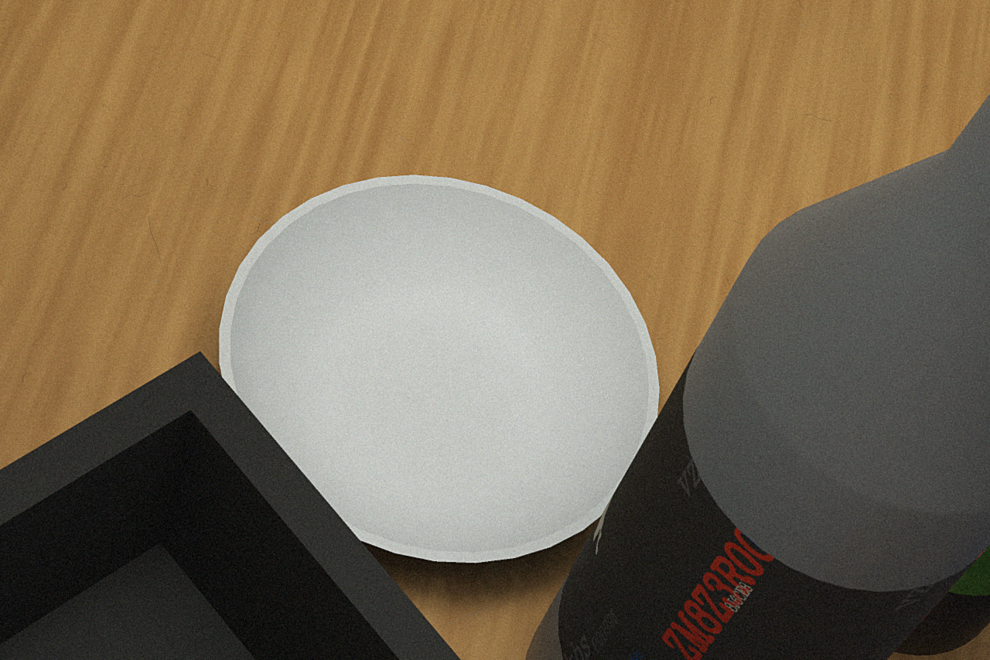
Prompt: Which sits in front relative to the camera, the bowl at (442, 365) or the surface at (338, 607)?
A: the bowl at (442, 365) B: the surface at (338, 607)
Response: B

Prompt: Along the viewing direction, how far away is the surface at (199, 457)?
A: 22.5 inches B: 43.4 inches
Response: A

Prompt: Which lies at the greater depth: the surface at (810, 415) or the surface at (397, 190)?
A: the surface at (810, 415) B: the surface at (397, 190)
Response: B

Prompt: how far away is the surface at (236, 227) from the camera in this shot
A: 26.9 inches B: 17.8 inches
Response: A

Prompt: Estimate depth: the surface at (362, 175).
A: 27.6 inches B: 18.4 inches
Response: A

Prompt: Can you tell how far the surface at (522, 336) is from the camera?
A: 42.0 inches B: 26.7 inches C: 66.1 inches
Response: B

